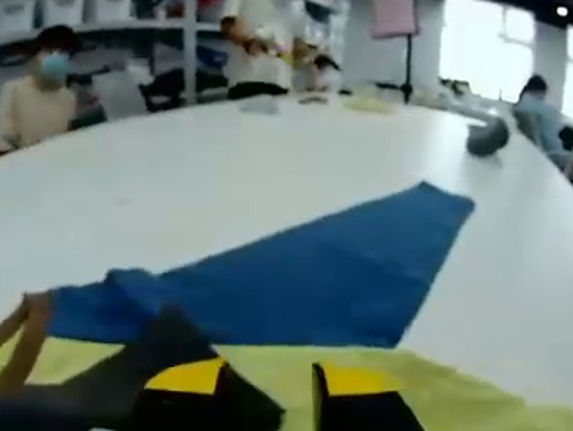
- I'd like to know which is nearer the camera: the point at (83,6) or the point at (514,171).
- The point at (514,171).
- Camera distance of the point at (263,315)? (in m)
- I'd estimate 0.181 meters.
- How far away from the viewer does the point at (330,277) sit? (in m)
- 0.219 meters, roughly.
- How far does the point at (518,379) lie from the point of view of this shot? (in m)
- Its depth is about 0.132 meters.
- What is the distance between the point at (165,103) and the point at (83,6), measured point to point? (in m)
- Roughly 0.973 meters in a straight line.
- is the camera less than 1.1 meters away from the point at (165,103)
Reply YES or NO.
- NO
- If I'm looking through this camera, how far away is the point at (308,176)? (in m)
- Somewhere near 0.416 meters.
